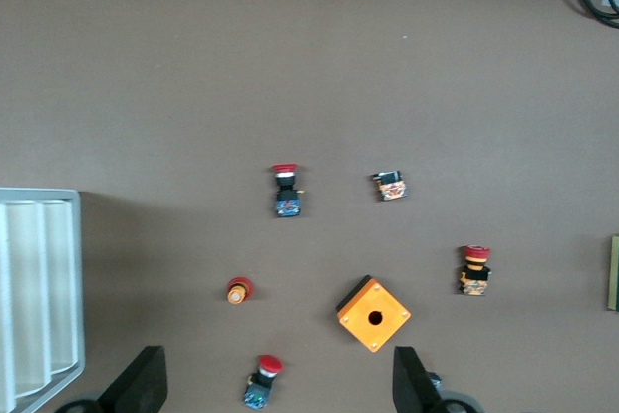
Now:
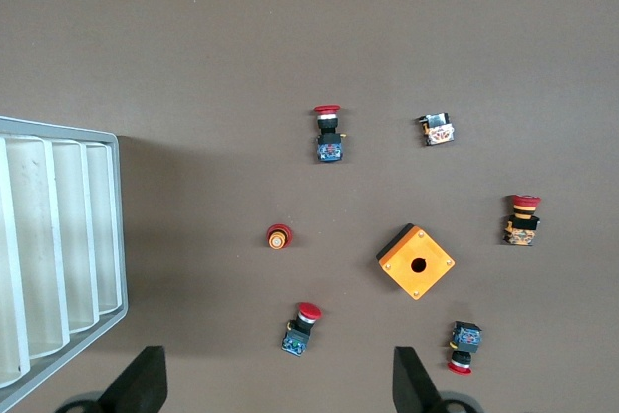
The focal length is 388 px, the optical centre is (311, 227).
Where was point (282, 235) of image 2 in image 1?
[242, 289]
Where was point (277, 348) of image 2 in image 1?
[238, 403]
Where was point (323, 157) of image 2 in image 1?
[281, 213]
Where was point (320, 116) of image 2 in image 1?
[278, 174]
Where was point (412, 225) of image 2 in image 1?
[369, 278]
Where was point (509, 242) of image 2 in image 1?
[463, 292]
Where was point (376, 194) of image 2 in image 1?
[334, 247]
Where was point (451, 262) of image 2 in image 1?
[406, 314]
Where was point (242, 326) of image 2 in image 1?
[203, 381]
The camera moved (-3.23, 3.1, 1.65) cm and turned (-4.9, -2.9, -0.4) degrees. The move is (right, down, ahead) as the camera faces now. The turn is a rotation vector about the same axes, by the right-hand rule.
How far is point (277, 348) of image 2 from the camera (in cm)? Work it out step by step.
Same point in image 1: (238, 403)
Lens distortion: small
Without the rotation = (238, 403) rotated by (4.9, 2.9, 0.4) degrees = (259, 363)
Disparity in x = 259 − 277 = -18 px
Pixels from centre = 259 − 311 = -52 px
Depth = (focal length × move right − pixels from centre × move ahead) / disparity = (388 × (-3.23) − (-52) × 1.65) / (-18) = (-1253.24 − (-85.8)) / (-18) = -1167.44 / (-18) = 64.9 cm
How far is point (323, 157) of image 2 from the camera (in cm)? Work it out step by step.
Same point in image 1: (281, 213)
Lens distortion: small
Without the rotation = (281, 213) rotated by (4.9, 2.9, 0.4) degrees = (301, 180)
Disparity in y = 180 − 157 = 23 px
Pixels from centre = 180 − 227 = -47 px
Depth = (focal length × move down − pixels from centre × move ahead) / disparity = (388 × 3.1 − (-47) × 1.65) / 23 = (1202.8 − (-77.55)) / 23 = 1280.35 / 23 = 55.7 cm
